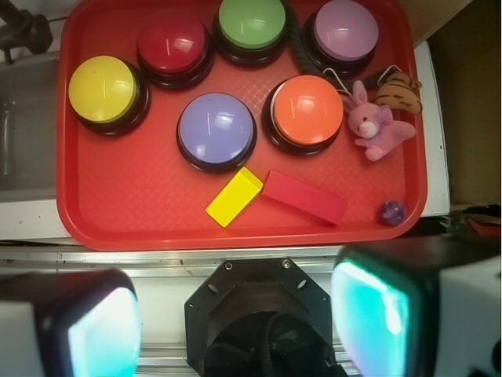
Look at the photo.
The red block at x=303, y=197 stays put; if you carried the tray at x=142, y=228 there, would you move it right or left across the image?
right

Is the red block at x=303, y=197 too wide for a 0.45 in grip?
yep

